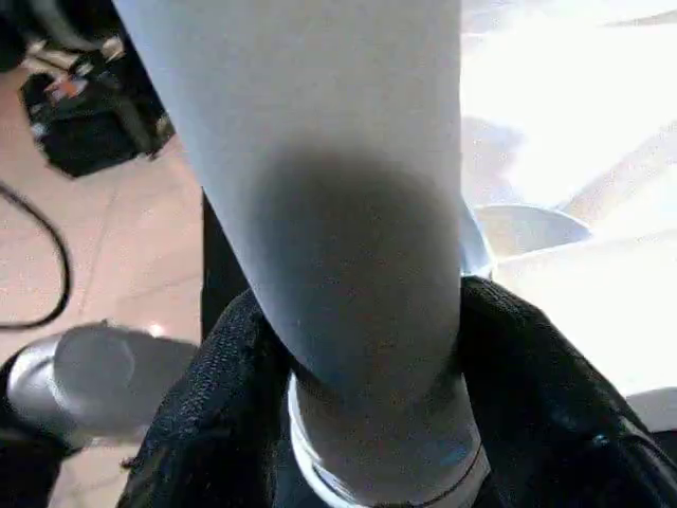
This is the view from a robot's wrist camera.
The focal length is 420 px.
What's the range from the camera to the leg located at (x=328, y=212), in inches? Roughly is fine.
Approximately 2 inches
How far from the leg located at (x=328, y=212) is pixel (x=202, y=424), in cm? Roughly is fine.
Approximately 4 centimetres
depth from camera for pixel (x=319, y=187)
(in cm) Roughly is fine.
Approximately 6 centimetres
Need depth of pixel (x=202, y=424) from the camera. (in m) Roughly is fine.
Approximately 0.06 metres
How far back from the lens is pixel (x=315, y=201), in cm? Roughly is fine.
Approximately 6 centimetres
